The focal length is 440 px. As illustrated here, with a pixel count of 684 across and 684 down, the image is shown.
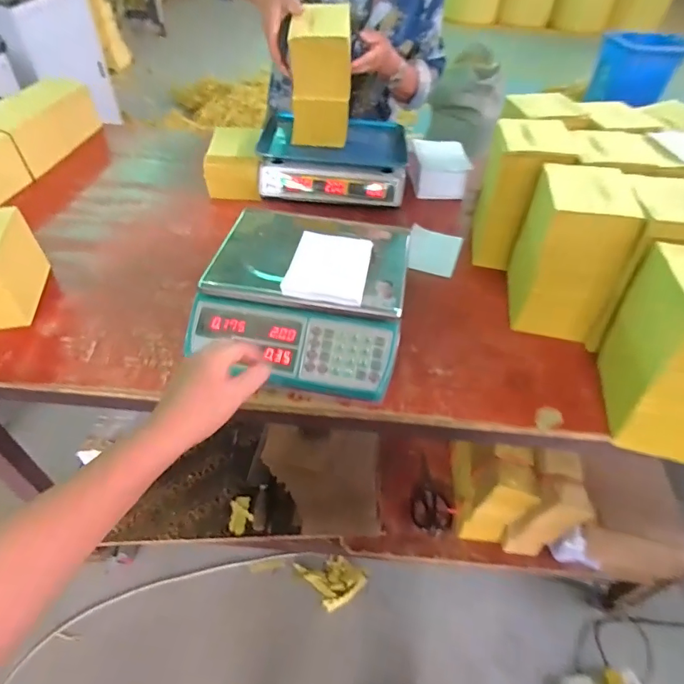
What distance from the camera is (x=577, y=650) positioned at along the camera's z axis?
117.6cm

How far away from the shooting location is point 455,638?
1.161 m

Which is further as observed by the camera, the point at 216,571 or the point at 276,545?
the point at 216,571

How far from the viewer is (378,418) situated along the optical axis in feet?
2.022

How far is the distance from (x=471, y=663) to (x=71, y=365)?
1177 millimetres

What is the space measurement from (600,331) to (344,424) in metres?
0.573

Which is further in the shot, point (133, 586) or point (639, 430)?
point (133, 586)

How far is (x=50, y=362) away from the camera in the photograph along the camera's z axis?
2.119ft

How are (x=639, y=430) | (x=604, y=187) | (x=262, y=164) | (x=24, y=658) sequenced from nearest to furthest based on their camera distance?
(x=639, y=430) < (x=604, y=187) < (x=262, y=164) < (x=24, y=658)

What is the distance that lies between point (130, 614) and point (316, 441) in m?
0.682

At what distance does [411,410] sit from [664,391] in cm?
30.2

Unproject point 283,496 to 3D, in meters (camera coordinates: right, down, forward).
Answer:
(-0.136, 0.359, 1.024)

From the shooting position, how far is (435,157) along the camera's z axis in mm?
1032

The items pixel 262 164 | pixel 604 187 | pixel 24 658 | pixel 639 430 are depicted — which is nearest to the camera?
pixel 639 430

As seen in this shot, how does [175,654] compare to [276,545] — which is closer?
[276,545]

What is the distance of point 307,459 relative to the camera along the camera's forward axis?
1.029 meters

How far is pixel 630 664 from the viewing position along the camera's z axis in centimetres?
113.4

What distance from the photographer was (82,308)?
74.4cm

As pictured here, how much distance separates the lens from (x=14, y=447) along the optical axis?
2.740ft

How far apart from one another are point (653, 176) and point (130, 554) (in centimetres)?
146.4

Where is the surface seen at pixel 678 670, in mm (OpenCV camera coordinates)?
(920, 899, 1209)

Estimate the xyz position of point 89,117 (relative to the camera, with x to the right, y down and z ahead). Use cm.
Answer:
(-63.0, -56.0, 110.0)

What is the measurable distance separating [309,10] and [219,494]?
3.491 ft
